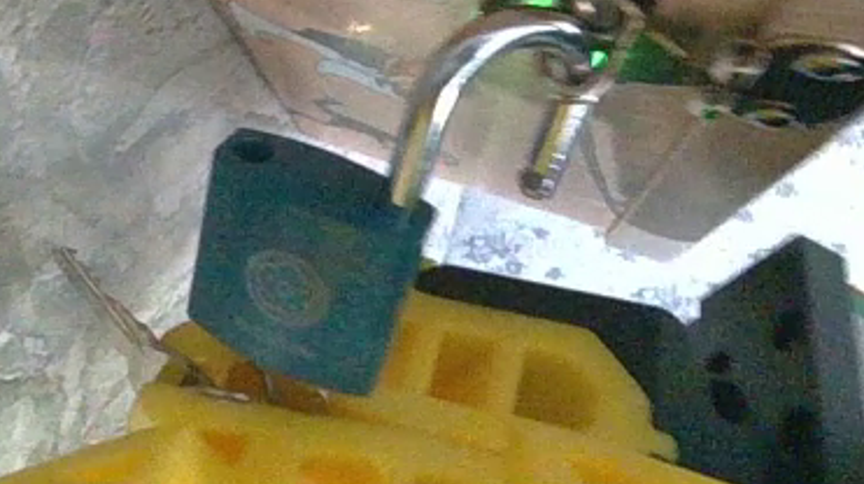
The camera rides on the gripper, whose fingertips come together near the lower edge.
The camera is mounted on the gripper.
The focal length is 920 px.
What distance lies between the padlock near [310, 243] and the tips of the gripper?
~1.0 in
